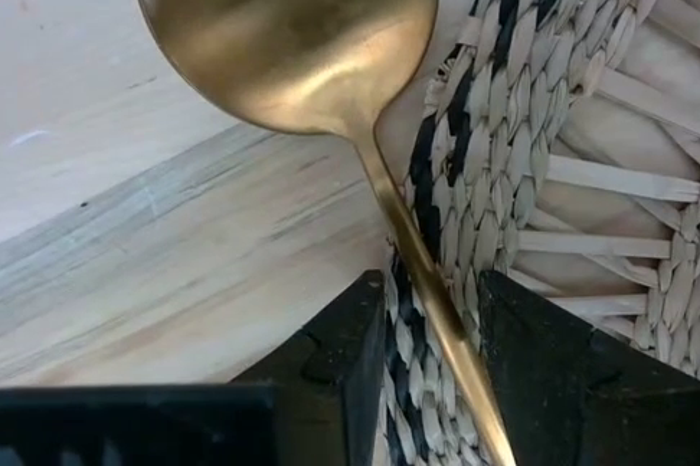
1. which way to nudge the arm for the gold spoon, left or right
Left.
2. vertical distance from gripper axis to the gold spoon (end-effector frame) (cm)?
Up 5.8 centimetres.
